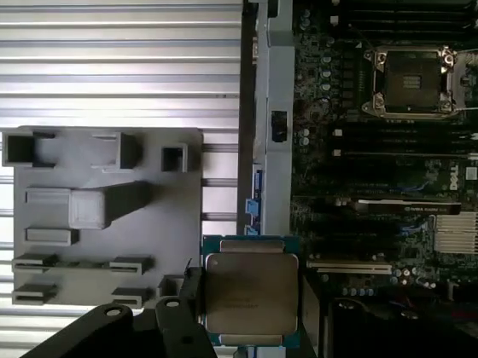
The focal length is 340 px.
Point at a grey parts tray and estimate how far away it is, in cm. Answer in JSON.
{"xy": [107, 200], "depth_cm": 25.4}
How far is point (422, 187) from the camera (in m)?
0.359
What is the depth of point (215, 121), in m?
0.384
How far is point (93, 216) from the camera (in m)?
0.247
